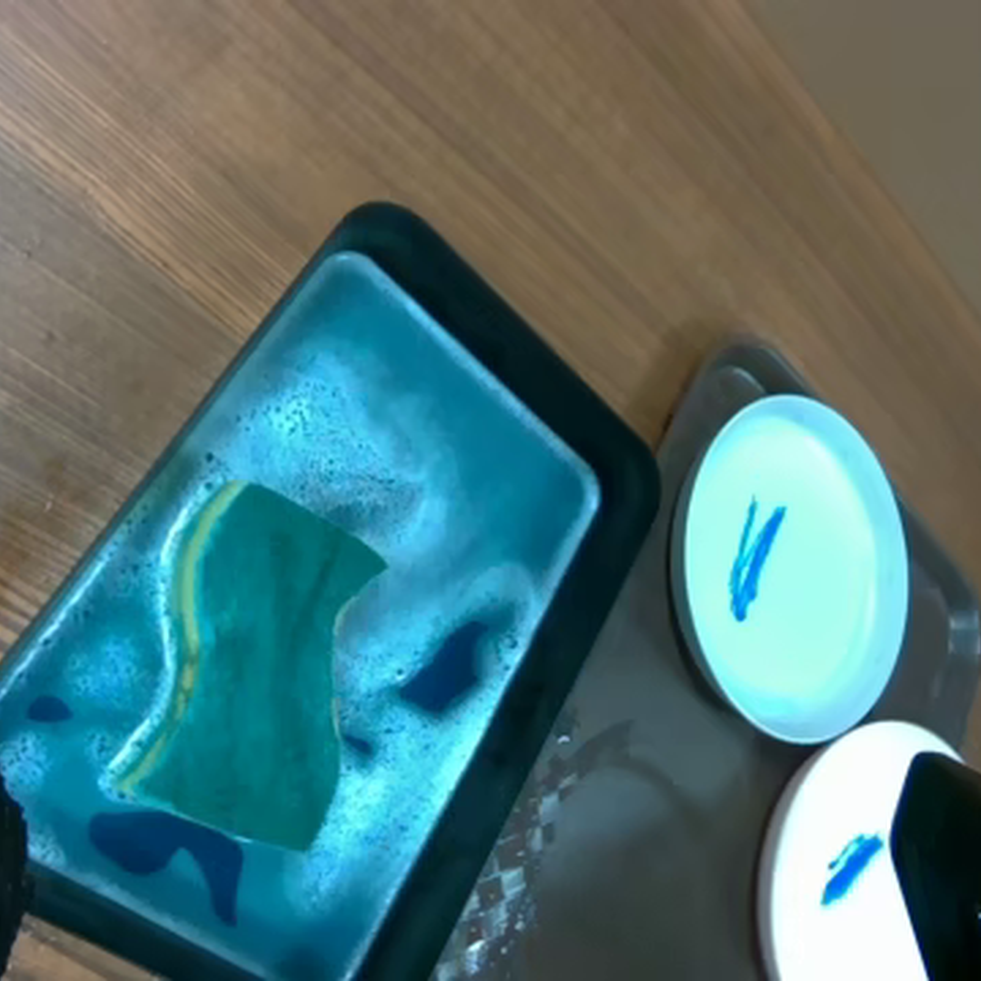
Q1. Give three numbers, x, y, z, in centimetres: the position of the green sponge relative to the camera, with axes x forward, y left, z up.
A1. (32.1, 7.9, -9.8)

